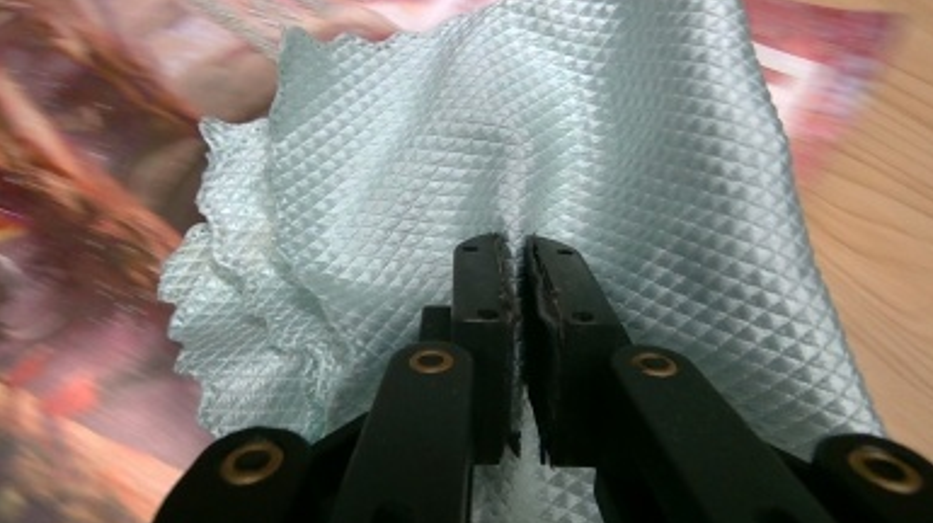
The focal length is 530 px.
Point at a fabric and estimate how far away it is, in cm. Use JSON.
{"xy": [565, 119], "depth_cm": 10.8}
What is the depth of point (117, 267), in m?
0.114
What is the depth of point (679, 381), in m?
0.064
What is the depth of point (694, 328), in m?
0.092
